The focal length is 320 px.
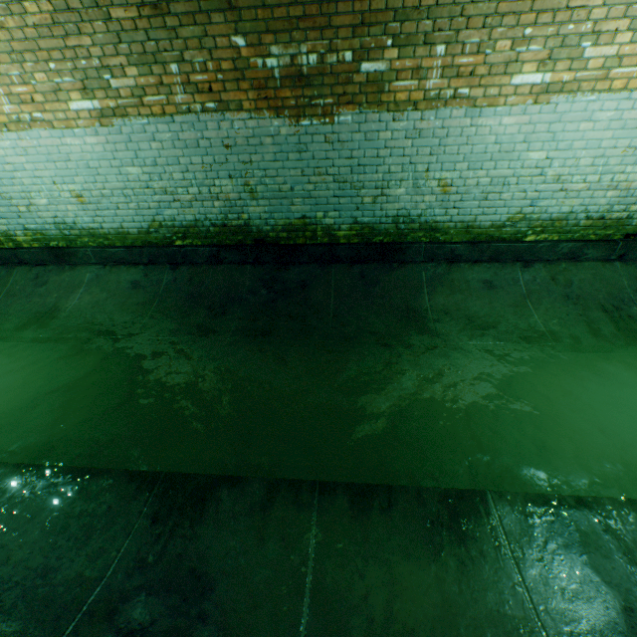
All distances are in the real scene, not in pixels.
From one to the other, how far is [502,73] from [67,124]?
199 inches

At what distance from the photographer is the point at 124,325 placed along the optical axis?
13.8ft

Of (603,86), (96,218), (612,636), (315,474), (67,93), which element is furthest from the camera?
(96,218)

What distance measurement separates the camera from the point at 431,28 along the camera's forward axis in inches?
122

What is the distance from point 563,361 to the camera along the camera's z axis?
3.50m

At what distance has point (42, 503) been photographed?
2412mm

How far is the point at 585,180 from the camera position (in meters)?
3.86

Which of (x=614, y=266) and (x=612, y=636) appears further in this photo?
(x=614, y=266)

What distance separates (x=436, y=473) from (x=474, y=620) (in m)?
0.95

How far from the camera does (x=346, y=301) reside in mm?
4293

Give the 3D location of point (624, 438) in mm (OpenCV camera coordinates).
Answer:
(2639, 1034, 2746)

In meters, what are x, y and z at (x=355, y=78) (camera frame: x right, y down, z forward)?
(0.40, -2.58, 3.42)

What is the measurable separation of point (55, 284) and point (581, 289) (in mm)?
7456

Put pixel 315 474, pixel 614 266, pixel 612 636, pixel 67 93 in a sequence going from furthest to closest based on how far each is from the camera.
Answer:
pixel 614 266 > pixel 67 93 > pixel 315 474 > pixel 612 636

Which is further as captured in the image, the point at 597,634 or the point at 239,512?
the point at 239,512

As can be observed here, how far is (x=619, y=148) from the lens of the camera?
3631mm

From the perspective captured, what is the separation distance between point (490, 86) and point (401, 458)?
3.87 meters

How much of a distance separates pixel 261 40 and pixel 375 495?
4.38 m

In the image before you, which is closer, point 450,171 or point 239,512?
point 239,512

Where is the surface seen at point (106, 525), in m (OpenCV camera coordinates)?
(-1.50, 1.46, 2.26)

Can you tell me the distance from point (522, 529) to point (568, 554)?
26 centimetres

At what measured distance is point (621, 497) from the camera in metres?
2.38

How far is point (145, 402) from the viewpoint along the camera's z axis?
3.33 metres
